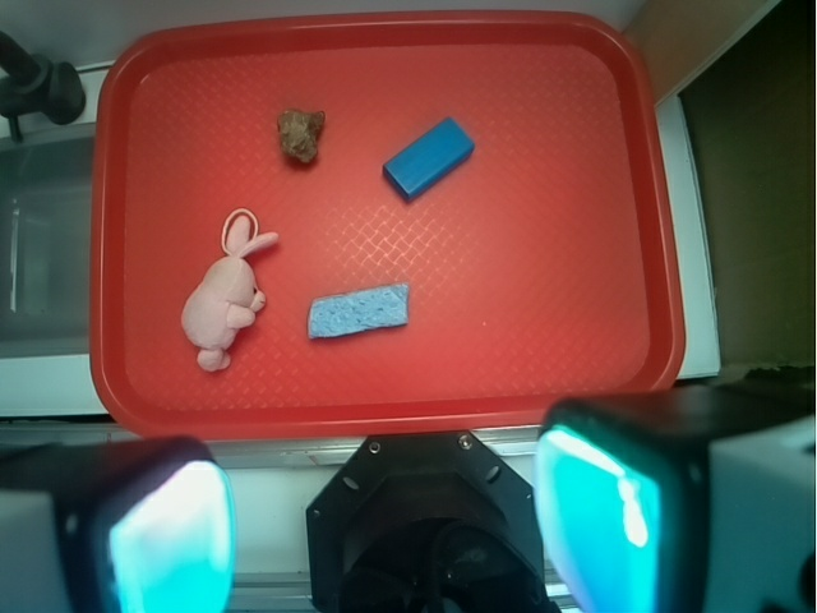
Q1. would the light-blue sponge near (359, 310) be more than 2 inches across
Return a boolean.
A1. False

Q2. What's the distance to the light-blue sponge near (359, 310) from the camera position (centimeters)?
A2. 27.0 centimeters

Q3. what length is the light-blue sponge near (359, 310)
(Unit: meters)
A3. 0.064 meters

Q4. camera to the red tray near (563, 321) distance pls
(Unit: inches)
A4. 11.5 inches

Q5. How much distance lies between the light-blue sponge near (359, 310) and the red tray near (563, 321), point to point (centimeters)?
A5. 14.3 centimeters

